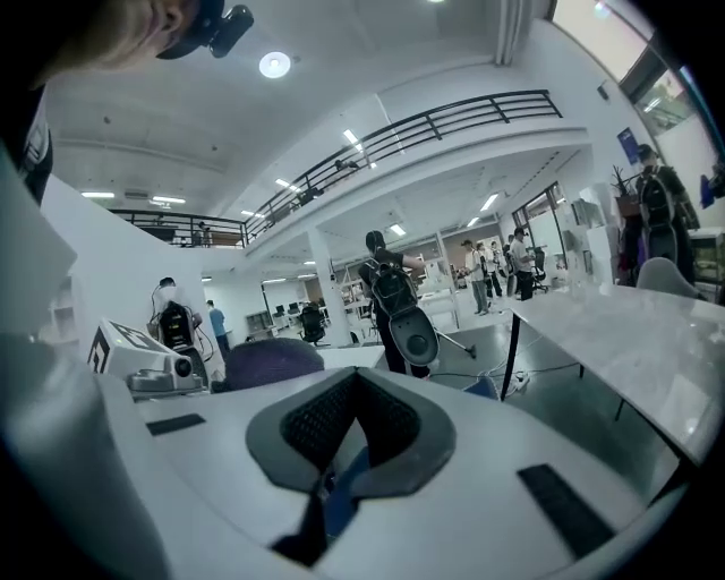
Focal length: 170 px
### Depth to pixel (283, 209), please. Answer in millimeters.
3804 millimeters from the camera.

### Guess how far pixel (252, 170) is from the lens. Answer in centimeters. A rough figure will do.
378 centimeters from the camera.

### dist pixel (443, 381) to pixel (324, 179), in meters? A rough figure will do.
Roughly 3.76 meters.

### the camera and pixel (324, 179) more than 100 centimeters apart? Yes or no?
yes

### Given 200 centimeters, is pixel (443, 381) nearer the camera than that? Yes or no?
yes

